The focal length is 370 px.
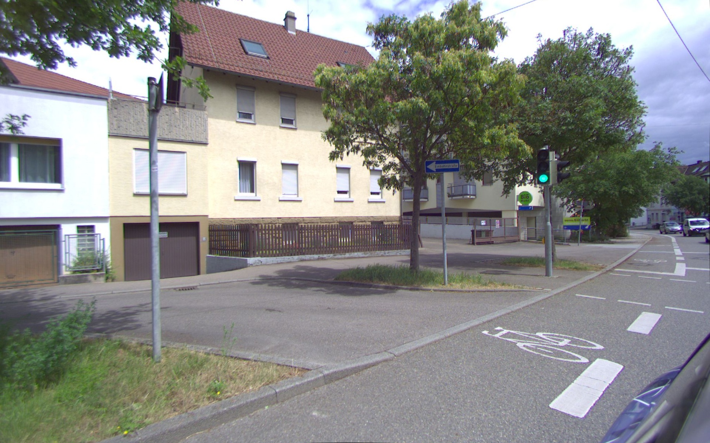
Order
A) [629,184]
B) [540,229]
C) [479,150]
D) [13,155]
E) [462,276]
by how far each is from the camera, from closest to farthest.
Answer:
1. [462,276]
2. [479,150]
3. [13,155]
4. [629,184]
5. [540,229]

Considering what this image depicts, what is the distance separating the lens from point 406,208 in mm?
35279

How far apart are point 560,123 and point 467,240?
14.6m

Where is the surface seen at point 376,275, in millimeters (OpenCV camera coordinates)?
(635, 1383, 8961)

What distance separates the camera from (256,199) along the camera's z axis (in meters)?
15.7

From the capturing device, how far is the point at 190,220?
14.0 meters

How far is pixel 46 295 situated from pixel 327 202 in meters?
11.1

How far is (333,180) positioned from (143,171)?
802cm

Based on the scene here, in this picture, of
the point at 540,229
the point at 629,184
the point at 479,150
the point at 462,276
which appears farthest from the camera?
the point at 540,229

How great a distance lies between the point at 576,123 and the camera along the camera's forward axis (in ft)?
33.8

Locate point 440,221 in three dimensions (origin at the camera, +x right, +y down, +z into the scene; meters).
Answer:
(6.87, 0.32, 28.06)

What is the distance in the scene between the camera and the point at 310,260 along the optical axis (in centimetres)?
1353

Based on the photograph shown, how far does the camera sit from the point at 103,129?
12.5 metres

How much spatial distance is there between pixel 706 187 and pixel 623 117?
228 ft

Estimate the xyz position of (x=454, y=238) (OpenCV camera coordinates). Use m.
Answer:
(7.58, 1.46, 26.65)

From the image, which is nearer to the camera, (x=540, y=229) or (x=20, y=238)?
(x=20, y=238)

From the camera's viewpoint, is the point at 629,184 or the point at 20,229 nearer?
the point at 20,229

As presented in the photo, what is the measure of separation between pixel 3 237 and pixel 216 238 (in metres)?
6.26

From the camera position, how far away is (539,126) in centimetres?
1015

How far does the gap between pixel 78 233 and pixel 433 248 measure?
15032 mm

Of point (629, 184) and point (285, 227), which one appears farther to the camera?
point (629, 184)

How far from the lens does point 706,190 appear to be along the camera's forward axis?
6096 centimetres

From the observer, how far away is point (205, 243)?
14.2 meters
